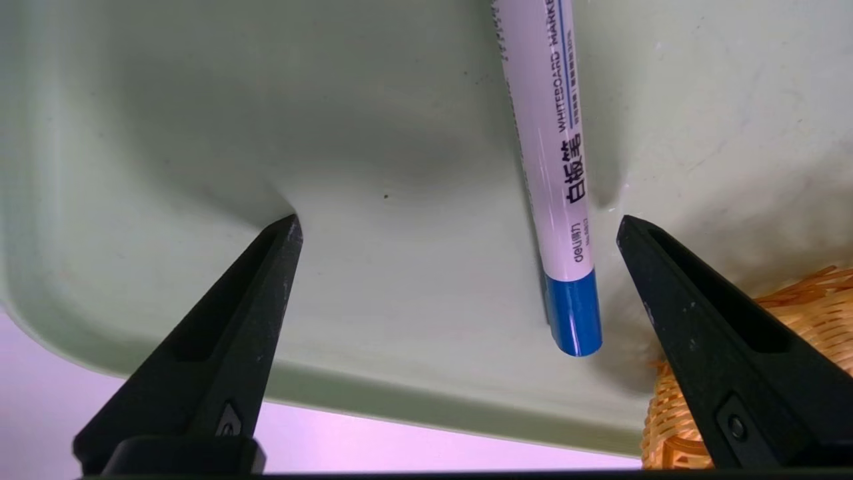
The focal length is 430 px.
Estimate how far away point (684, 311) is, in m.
0.090
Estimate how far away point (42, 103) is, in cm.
9.6
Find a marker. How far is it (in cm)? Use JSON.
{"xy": [534, 27], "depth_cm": 9.1}
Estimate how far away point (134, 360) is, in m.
0.143
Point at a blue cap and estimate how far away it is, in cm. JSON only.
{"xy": [570, 295], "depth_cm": 13.6}
